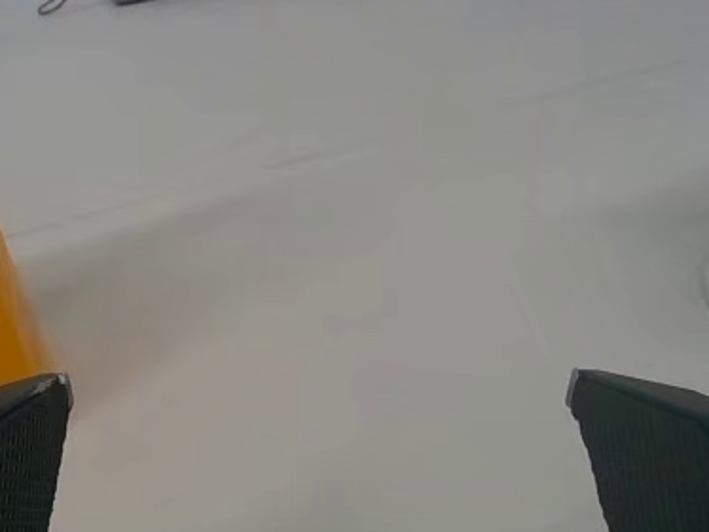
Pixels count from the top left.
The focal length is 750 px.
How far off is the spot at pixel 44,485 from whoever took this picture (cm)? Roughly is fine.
Depth: 9 centimetres.
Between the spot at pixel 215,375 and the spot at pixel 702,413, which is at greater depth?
My answer is the spot at pixel 215,375.
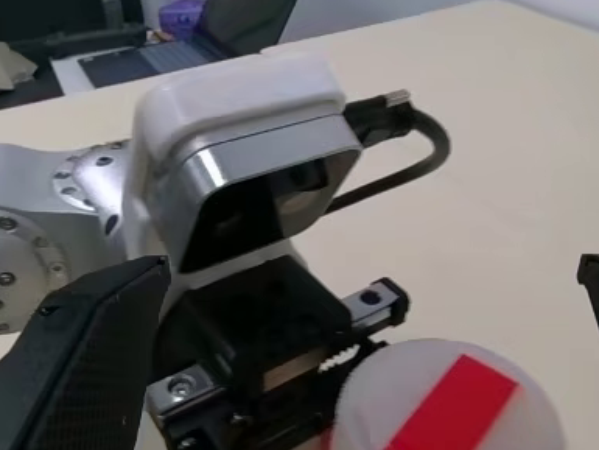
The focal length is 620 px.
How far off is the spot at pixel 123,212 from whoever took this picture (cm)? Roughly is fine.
Depth: 17 centimetres.
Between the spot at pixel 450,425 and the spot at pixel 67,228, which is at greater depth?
My answer is the spot at pixel 67,228.
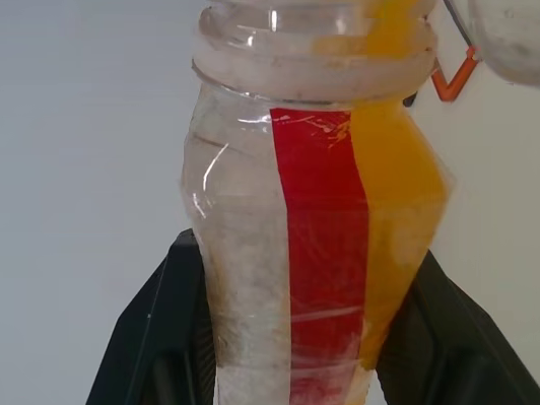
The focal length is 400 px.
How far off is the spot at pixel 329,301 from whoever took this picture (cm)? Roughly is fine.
Depth: 6 centimetres.
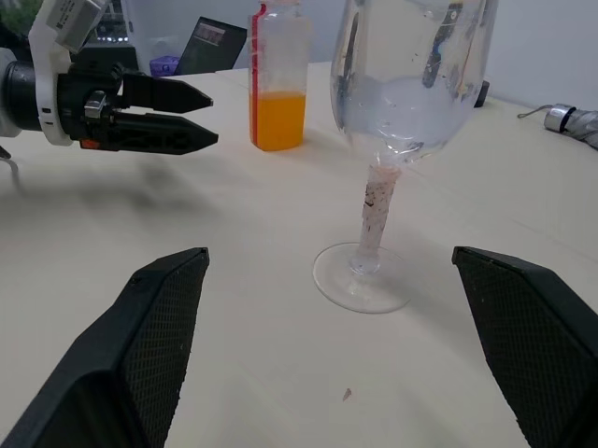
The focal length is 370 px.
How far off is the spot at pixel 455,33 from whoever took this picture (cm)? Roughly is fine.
Depth: 15 centimetres.
